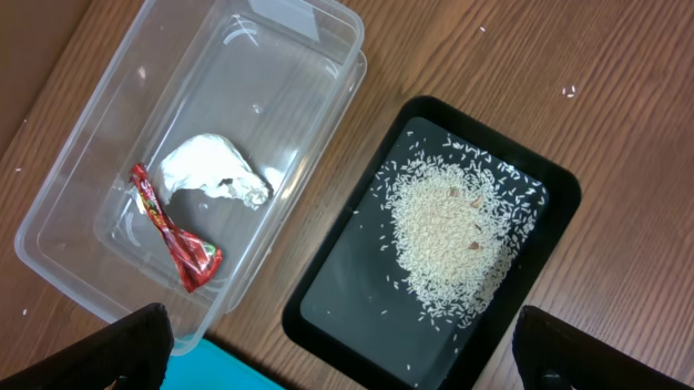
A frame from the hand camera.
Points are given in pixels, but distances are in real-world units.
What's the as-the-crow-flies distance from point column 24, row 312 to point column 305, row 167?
370 mm
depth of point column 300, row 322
384 mm
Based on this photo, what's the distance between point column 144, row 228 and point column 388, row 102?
304 mm
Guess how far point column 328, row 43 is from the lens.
359 mm
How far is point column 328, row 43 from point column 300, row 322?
291 mm
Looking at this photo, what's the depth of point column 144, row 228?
396 mm
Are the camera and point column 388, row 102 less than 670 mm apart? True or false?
true
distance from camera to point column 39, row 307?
407 mm
